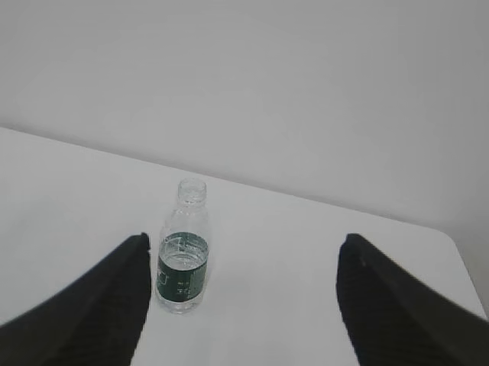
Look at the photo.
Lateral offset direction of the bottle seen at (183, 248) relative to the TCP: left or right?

left

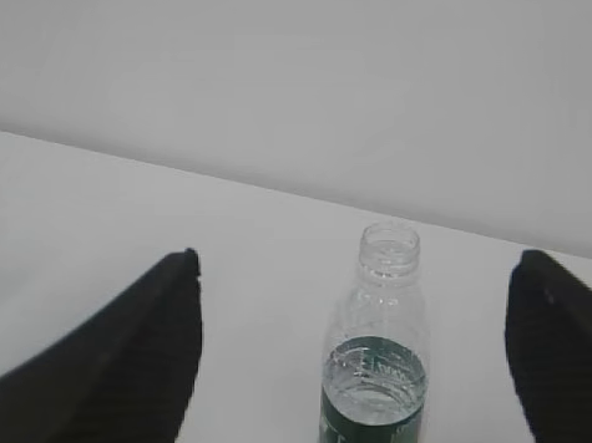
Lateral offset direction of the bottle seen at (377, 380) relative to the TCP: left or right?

right

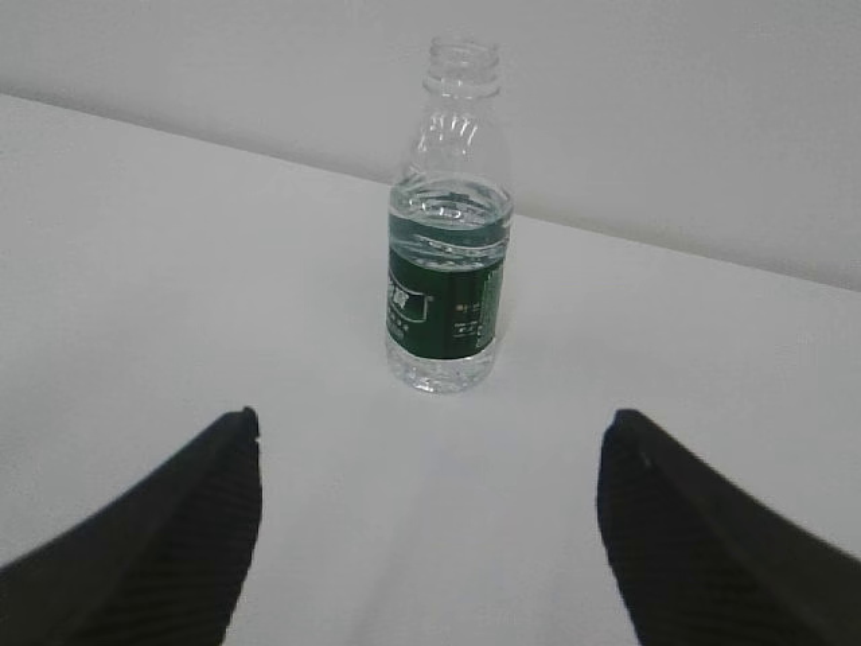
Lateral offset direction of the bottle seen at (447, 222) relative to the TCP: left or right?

right

